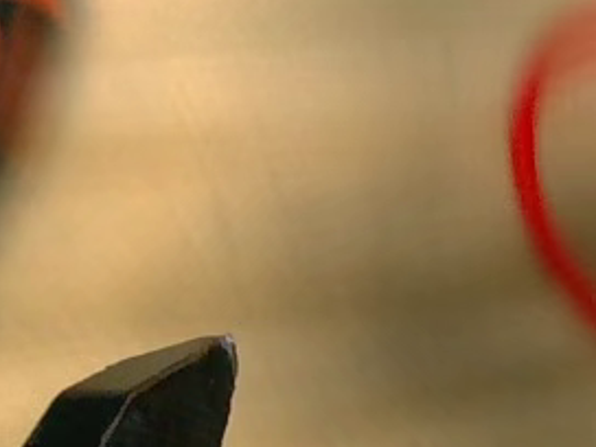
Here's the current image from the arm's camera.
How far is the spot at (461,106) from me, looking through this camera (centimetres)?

I'd estimate 21.5 cm.

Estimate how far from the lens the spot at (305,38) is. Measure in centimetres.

Close to 22.3 cm.

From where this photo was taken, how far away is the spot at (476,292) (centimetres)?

The depth is 19.2 cm.

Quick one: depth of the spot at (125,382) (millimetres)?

Depth: 82 mm.

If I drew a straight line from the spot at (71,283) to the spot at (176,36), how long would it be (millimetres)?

~68 mm

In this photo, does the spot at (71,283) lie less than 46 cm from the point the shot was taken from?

Yes.

